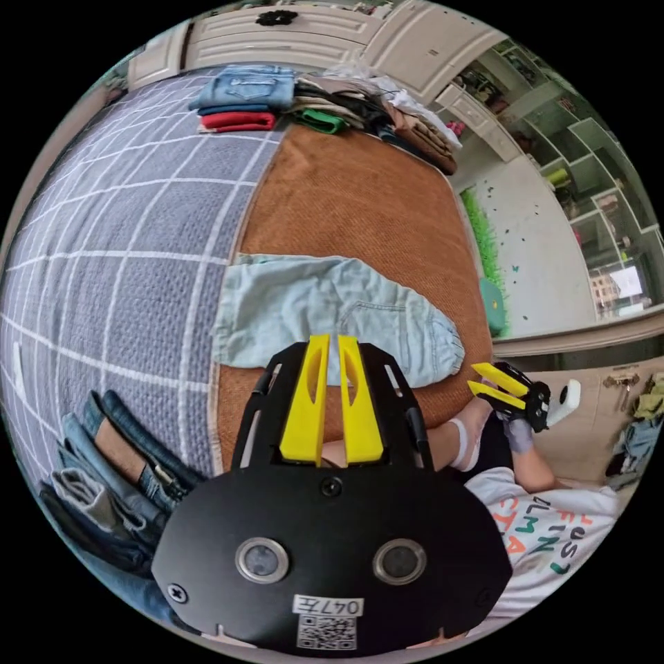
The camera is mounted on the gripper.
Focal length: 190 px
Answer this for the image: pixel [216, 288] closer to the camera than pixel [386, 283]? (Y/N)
Y
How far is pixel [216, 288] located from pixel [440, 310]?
roughly 656mm
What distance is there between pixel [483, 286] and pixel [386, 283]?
roughly 1247mm
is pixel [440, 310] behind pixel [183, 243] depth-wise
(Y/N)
Y
